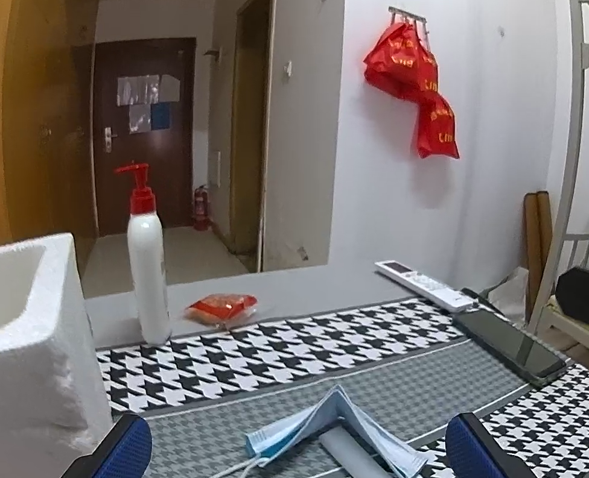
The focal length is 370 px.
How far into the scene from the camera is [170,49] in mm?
3313

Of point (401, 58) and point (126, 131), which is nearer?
point (401, 58)

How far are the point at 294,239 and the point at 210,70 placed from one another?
98.61 inches

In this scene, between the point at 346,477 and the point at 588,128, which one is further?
the point at 588,128

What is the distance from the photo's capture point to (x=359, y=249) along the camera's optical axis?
5.174ft

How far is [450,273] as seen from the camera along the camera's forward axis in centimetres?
183.6

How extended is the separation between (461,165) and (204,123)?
9.083 ft

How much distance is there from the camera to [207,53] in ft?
10.48

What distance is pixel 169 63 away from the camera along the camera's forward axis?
11.002 feet

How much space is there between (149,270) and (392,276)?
38.9cm

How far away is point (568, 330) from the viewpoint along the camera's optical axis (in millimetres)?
1120

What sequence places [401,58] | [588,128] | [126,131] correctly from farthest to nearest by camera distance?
[126,131] → [588,128] → [401,58]

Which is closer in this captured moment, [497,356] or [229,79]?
[497,356]

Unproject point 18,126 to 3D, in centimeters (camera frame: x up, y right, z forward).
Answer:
(53.3, -112.4, 118.3)

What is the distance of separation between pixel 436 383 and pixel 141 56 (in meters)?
3.91

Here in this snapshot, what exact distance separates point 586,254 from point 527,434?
1585 mm

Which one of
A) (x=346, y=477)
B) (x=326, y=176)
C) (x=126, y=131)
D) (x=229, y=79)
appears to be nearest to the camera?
(x=346, y=477)

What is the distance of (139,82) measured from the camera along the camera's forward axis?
329.1 cm

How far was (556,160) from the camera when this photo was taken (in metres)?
1.95

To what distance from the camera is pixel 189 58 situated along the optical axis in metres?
3.41

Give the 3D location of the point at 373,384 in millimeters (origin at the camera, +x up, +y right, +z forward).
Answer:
(-140, 78, 338)

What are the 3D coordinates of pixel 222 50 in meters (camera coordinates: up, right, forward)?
(1.732, -0.630, 3.025)

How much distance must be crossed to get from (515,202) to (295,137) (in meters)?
1.32
